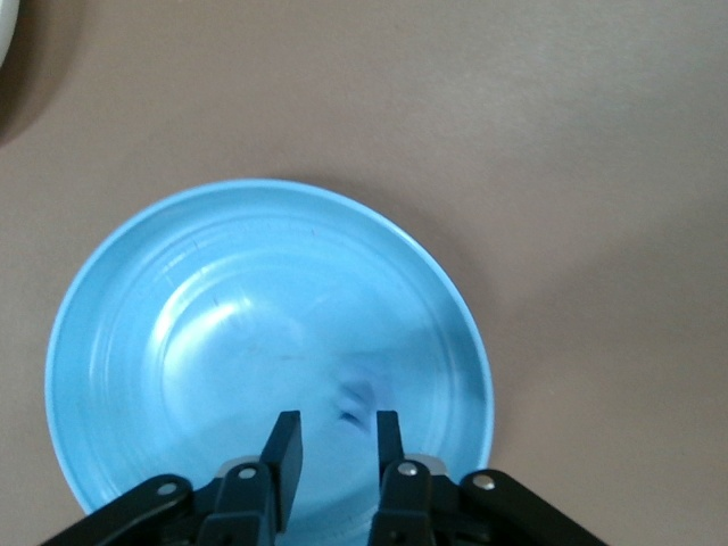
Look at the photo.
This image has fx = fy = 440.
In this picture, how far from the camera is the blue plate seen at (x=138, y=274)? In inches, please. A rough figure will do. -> Roughly 8 inches from the viewpoint.
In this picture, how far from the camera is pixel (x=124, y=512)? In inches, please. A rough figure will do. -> Roughly 4 inches from the viewpoint.
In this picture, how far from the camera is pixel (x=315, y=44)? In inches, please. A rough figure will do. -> Roughly 8 inches from the viewpoint.
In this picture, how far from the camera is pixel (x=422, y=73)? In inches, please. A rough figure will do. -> Roughly 8 inches from the viewpoint.
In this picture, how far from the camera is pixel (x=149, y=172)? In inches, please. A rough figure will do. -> Roughly 8 inches from the viewpoint.
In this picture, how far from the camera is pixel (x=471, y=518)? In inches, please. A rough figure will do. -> Roughly 4 inches from the viewpoint.
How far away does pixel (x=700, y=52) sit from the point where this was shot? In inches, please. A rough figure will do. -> Around 7 inches.
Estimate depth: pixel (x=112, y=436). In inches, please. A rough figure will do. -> That's 8 inches.
